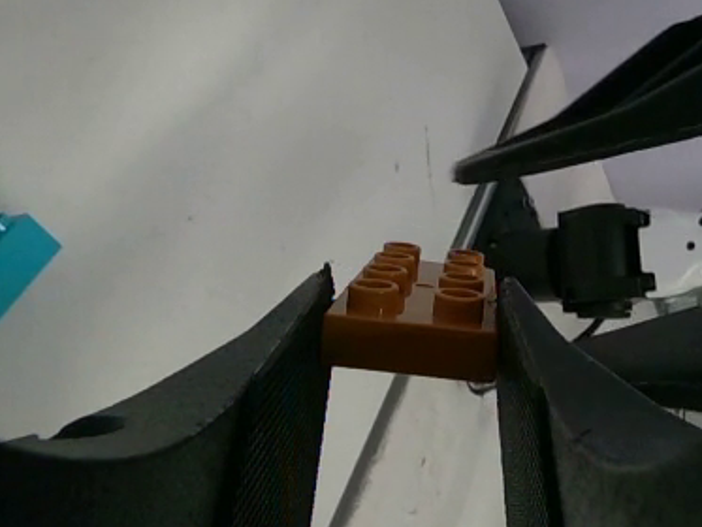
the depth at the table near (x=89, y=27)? I'd estimate 13.7 inches.
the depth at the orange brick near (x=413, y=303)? I'd estimate 5.5 inches.
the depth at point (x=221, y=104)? I'd estimate 16.1 inches.
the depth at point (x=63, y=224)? I'd estimate 13.2 inches.
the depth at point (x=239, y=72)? I'd estimate 16.6 inches.
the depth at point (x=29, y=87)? I'd estimate 12.8 inches.
